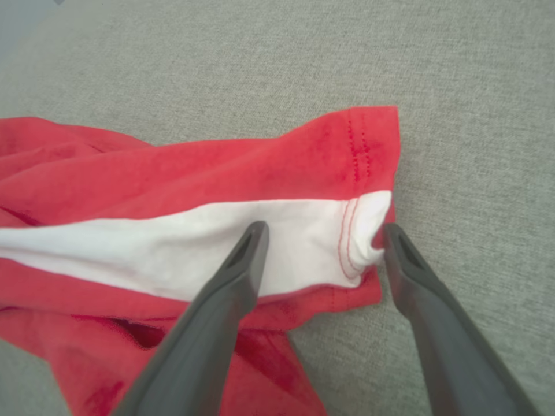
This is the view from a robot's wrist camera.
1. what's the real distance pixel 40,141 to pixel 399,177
202 mm
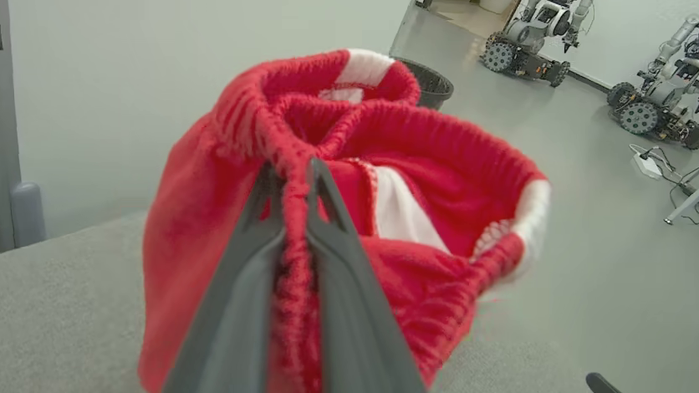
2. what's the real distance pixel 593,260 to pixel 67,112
1831 mm
